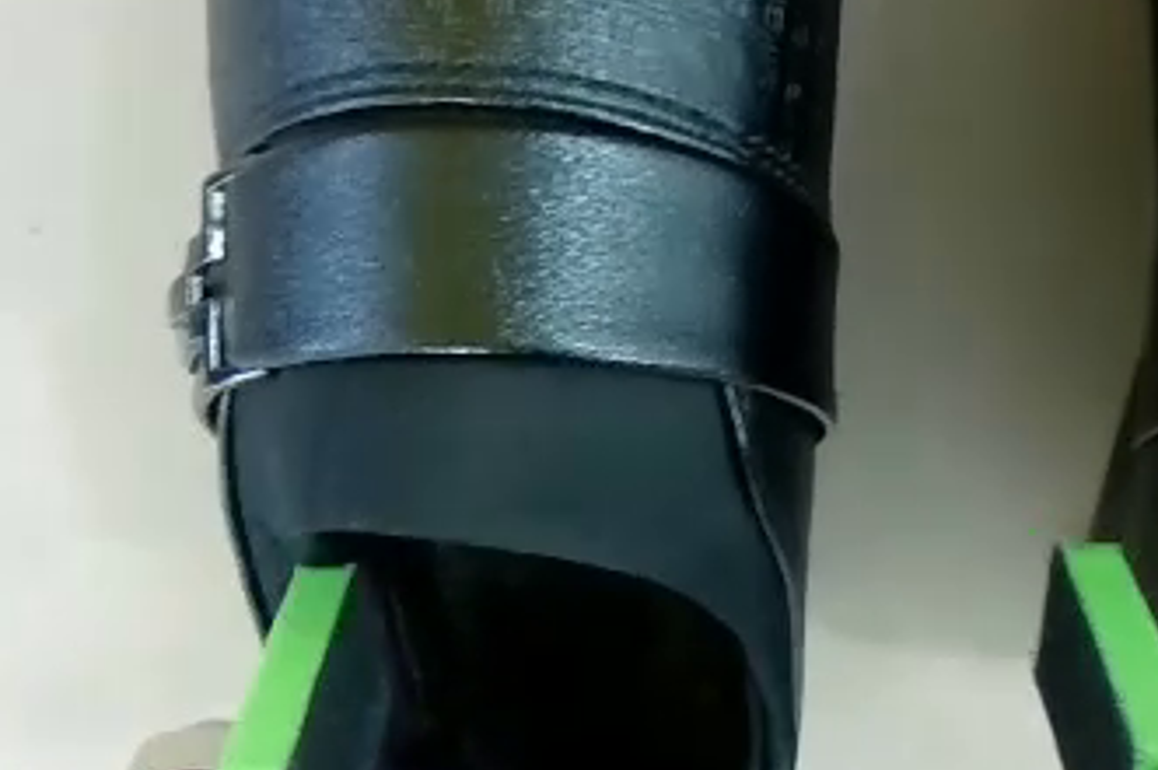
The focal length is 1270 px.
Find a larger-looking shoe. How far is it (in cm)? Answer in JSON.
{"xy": [509, 306], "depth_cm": 11.8}
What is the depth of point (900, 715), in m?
0.252
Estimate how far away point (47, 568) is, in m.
0.249
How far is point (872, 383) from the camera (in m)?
0.216
